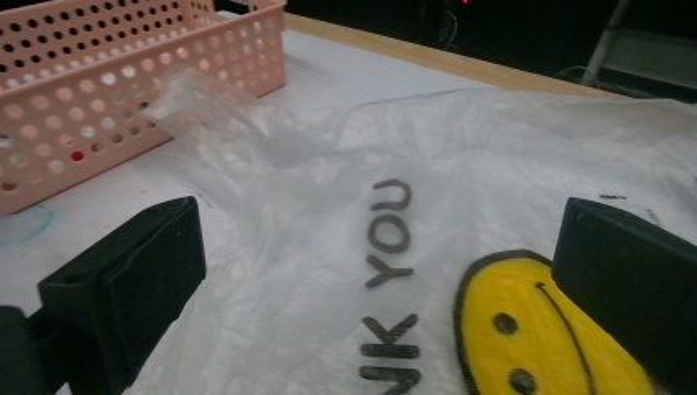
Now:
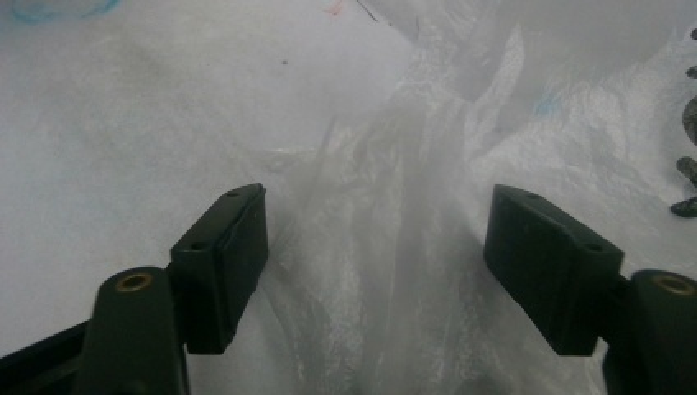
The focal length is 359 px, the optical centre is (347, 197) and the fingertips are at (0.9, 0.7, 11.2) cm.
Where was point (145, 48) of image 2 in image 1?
[63, 253]
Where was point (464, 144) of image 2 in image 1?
[251, 274]
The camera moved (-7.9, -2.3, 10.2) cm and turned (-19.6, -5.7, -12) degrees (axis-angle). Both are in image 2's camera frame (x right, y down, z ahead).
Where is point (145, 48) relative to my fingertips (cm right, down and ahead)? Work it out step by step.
Same point in image 1: (63, 253)
Lens distortion: small, but the shift is too small to rely on once the turn is undone
Estimated depth ≈ 14.5 cm
Right of the camera ≈ -8.3 cm
Down from the camera ≈ -6.1 cm
Offset = (right, down, depth) − fingertips = (-8.3, -6.1, 14.5) − (0.9, 0.7, 11.2) = (-9.2, -6.8, 3.3) cm
Between the fingers? no
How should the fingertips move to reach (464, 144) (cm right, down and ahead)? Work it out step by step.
Same point in image 1: (251, 274)
Lens distortion: small
Without the rotation = (251, 274) rotated by (19.6, 5.7, 12) degrees = (288, 133)
Shift in x = 288 − 464 = -176 px
Pixels from centre = 288 − 347 = -59 px
Depth = (focal length × move right − pixels from centre × move ahead) / shift = (359 × (-7.9) − (-59) × 10.2) / (-176) = (-2836.1 − (-601.8)) / (-176) = -2234.3 / (-176) = 12.7 cm
Right of the camera = (x − centre x) × depth / focal length = (464 − 347) × 12.7 / 359 = 4.1 cm
Down from the camera = (y − centre y) × depth / focal length = (144 − 197) × 12.7 / 359 = -1.9 cm
Offset = (right, down, depth) − fingertips = (4.1, -1.9, 12.7) − (0.9, 0.7, 11.2) = (3.2, -2.6, 1.5) cm
Between the fingers? no
